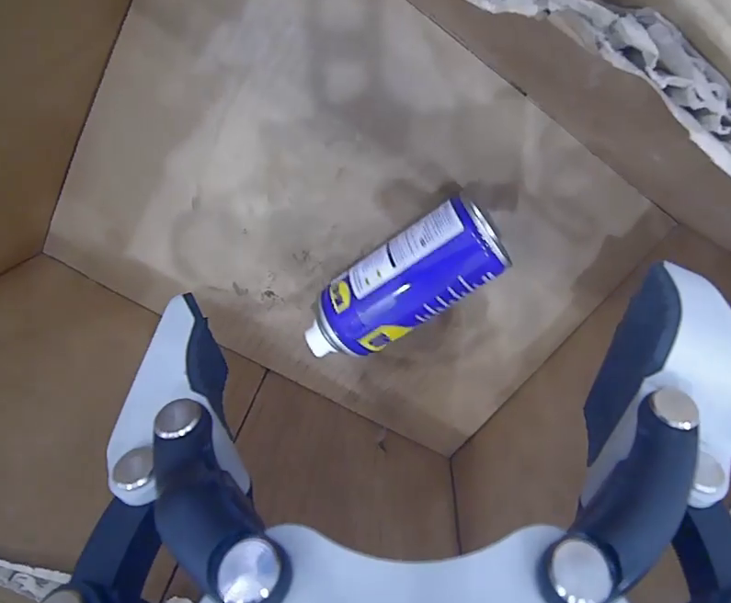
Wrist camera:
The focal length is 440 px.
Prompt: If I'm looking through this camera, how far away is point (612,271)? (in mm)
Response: 251 millimetres

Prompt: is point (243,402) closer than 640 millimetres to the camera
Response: yes

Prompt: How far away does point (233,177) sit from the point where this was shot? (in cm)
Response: 24.6 centimetres

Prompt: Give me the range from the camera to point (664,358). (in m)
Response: 0.078 metres

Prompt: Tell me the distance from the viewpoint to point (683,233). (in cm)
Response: 22.7 centimetres

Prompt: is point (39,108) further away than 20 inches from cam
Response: no

